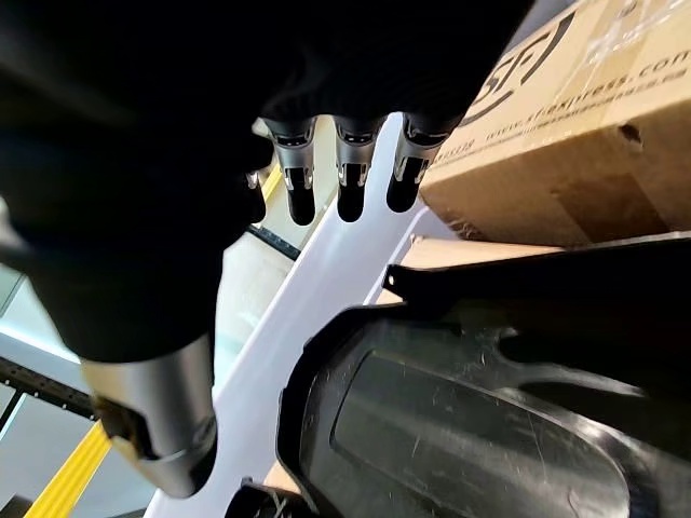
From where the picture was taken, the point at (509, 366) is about 0.152 m away.
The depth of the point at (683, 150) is 0.105 m.
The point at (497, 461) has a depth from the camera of 0.139 m.
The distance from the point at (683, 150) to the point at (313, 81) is 0.120 m.
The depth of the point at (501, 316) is 0.165 m.
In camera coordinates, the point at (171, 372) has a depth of 0.066 m.
